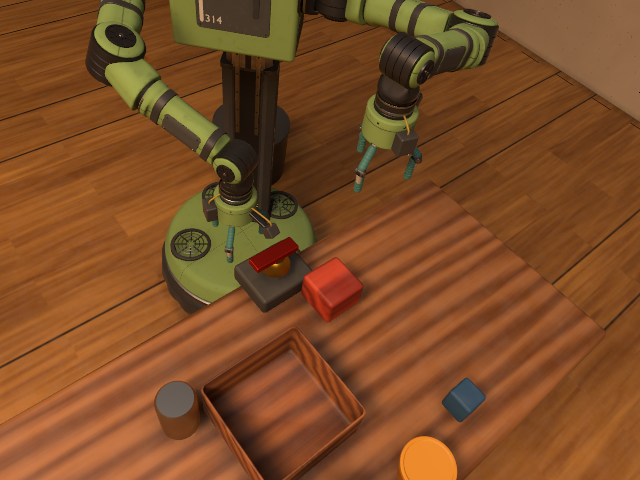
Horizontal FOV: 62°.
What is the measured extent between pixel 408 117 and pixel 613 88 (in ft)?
9.110

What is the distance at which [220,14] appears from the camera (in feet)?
3.623

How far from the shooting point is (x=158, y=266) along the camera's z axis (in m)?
2.030

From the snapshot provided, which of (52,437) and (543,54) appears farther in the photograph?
(543,54)

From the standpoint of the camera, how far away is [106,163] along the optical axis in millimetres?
2319

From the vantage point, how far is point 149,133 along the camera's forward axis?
2464 mm

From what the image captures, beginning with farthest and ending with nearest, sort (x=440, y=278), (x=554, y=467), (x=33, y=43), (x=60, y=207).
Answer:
(x=33, y=43)
(x=60, y=207)
(x=554, y=467)
(x=440, y=278)

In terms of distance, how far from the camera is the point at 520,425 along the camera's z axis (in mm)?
1818

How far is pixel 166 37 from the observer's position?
9.649ft

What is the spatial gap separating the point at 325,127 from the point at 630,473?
6.224 feet

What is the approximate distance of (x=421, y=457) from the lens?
860 millimetres

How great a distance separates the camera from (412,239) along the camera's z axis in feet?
4.006

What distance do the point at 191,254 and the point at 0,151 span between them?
115.1 centimetres

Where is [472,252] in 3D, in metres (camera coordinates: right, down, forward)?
(0.353, 0.029, 1.219)

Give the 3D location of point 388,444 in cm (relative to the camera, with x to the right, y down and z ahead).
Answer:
(12.1, 36.0, 92.9)

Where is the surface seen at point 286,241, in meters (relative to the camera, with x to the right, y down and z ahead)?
(-0.066, 0.003, 1.039)

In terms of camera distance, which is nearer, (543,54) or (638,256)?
(638,256)

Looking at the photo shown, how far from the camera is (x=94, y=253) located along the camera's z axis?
2.031 m

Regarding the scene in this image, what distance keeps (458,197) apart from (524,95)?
3.269ft

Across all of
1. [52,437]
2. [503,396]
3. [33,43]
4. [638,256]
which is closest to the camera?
[52,437]

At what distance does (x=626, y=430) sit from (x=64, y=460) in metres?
1.824

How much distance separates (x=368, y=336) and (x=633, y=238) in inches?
76.28

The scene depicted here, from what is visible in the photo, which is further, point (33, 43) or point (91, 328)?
point (33, 43)
